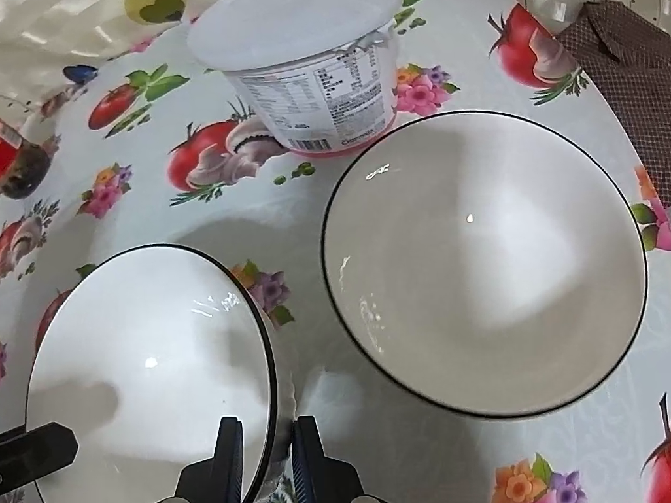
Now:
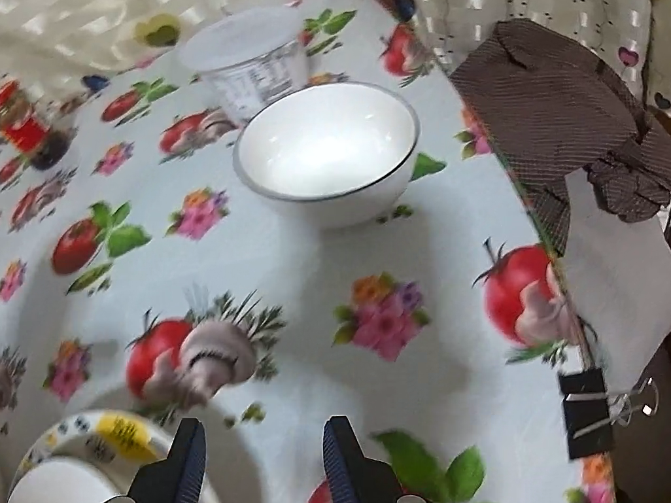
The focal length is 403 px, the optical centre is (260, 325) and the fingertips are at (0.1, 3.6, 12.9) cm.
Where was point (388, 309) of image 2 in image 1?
out of view
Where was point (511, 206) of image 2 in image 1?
out of view
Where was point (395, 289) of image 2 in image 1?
[551, 484]
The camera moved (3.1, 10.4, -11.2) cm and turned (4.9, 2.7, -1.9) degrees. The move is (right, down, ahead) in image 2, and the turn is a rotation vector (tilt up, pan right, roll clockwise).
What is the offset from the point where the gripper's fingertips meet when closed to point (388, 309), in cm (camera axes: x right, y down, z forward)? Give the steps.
Same point in image 1: out of view, so can't triangulate
Depth ≈ 23.5 cm
Right of the camera ≈ 7.8 cm
Down from the camera ≈ -0.9 cm
Offset = (right, down, depth) - fingertips = (7.8, -0.9, 23.5) - (0.1, 3.6, 12.9) = (7.7, -4.5, 10.6) cm
Between the fingers? no
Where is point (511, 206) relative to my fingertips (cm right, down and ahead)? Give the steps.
Same point in image 1: out of view, so can't triangulate
Depth ≈ 22.2 cm
Right of the camera ≈ 16.7 cm
Down from the camera ≈ -7.9 cm
Offset = (right, down, depth) - fingertips = (16.7, -7.9, 22.2) - (0.1, 3.6, 12.9) = (16.6, -11.5, 9.3) cm
Between the fingers? no
